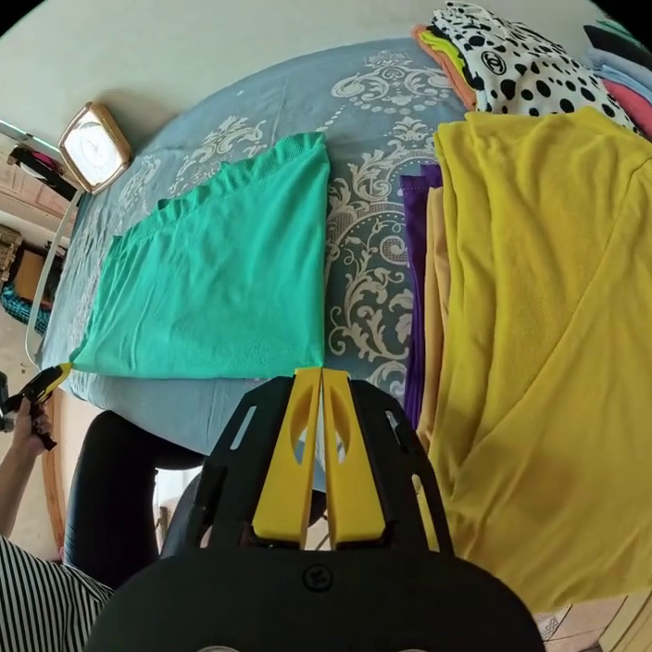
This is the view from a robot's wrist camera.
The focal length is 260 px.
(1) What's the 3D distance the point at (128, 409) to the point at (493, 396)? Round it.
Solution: 55 cm
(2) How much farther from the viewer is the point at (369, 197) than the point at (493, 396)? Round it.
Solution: 20 cm
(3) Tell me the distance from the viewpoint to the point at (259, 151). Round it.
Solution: 45 cm
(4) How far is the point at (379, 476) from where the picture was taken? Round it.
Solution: 7 cm
